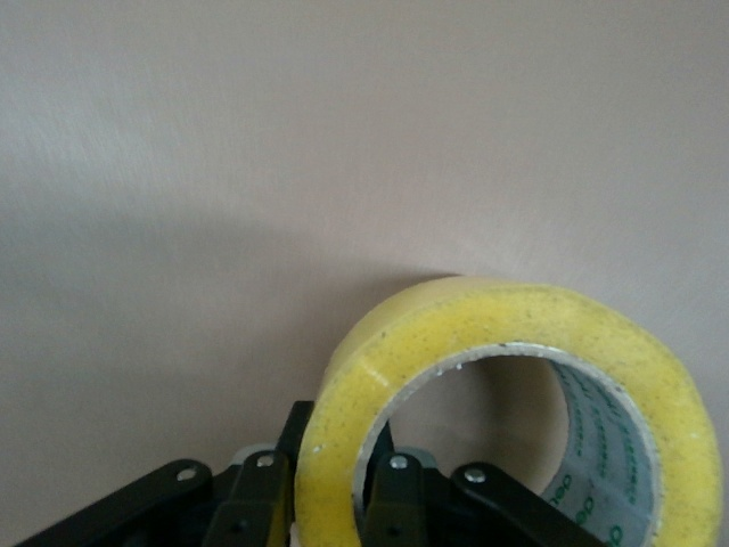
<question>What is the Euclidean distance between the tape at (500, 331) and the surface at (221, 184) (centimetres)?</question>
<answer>11.4</answer>
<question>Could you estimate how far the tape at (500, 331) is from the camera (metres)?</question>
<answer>0.108</answer>
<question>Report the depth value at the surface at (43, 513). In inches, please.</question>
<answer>6.4</answer>
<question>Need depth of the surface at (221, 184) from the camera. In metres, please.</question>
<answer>0.164</answer>
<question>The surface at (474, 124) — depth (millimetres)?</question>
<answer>170</answer>
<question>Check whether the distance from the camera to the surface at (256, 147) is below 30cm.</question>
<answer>Yes</answer>
